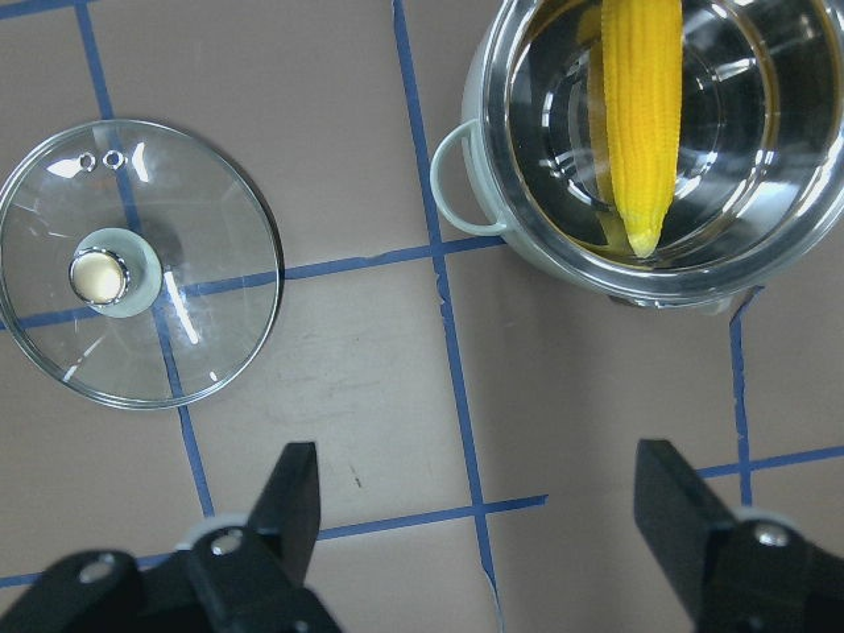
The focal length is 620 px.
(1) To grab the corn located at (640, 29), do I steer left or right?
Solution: The corn located at (640, 29)? right.
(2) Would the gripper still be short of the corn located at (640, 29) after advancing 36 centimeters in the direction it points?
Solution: No
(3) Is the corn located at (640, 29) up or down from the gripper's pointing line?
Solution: Move up.
